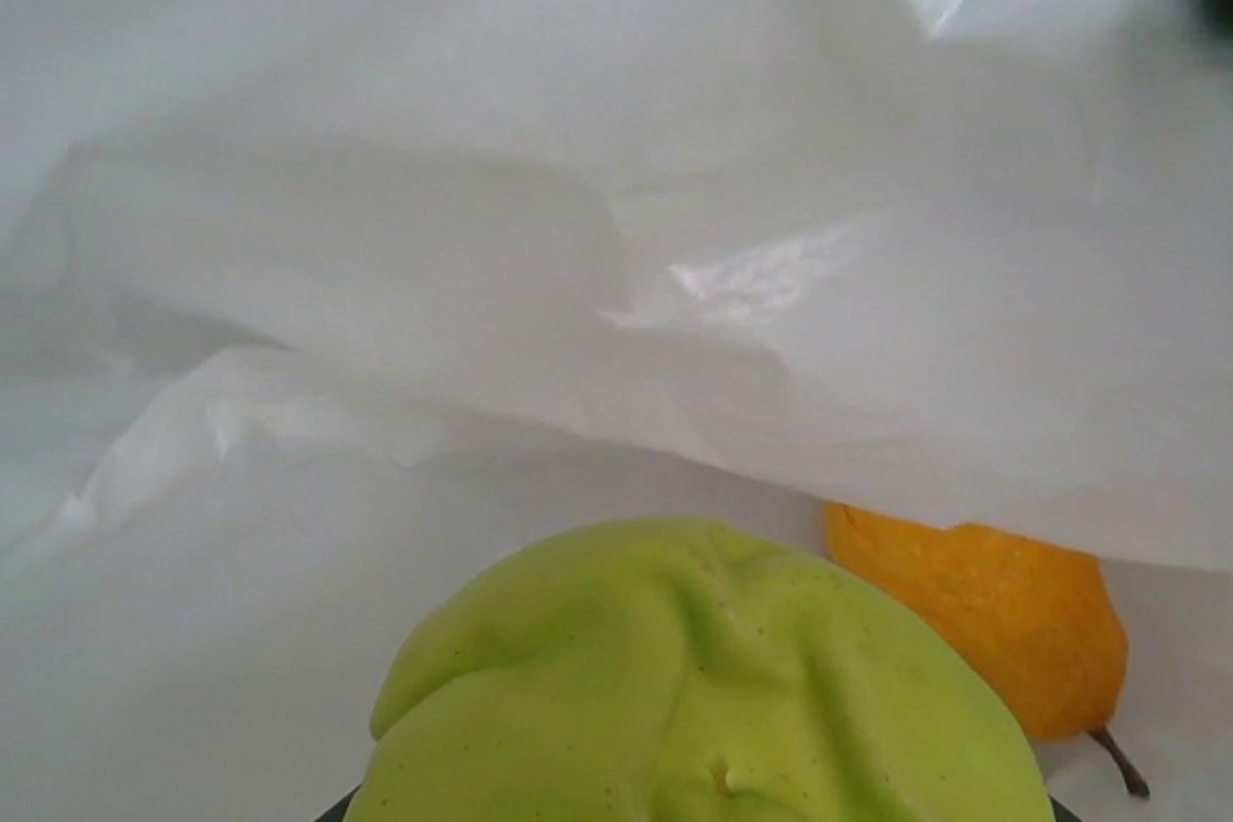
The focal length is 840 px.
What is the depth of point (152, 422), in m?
0.247
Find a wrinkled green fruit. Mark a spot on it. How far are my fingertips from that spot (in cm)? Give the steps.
Where the fingertips would meet: at (690, 793), depth: about 9.6 cm
Wrinkled green fruit: at (684, 774), depth: about 7.0 cm
Ahead = object depth - fingertip depth = 7.0 - 9.6 = -2.6 cm
Right of the fingertips: about -0.1 cm
Down from the fingertips: about -1.0 cm
Distance = sqrt(ahead^2 + right^2 + down^2) = sqrt((-2.6)^2 + (-0.1)^2 + (-1.0)^2) = 2.8 cm
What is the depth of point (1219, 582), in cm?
26.4
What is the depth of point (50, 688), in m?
0.201
